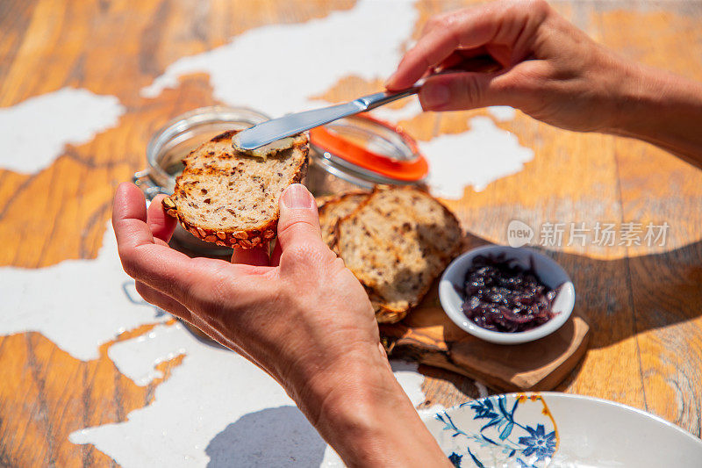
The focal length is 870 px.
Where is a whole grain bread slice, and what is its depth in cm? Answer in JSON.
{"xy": [235, 190], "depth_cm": 55.7}
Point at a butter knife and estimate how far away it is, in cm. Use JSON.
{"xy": [347, 108], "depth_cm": 58.5}
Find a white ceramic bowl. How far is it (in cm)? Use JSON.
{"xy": [521, 259], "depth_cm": 61.5}
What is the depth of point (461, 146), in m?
0.76
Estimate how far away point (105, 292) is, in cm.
64.8
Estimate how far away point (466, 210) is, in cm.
69.7
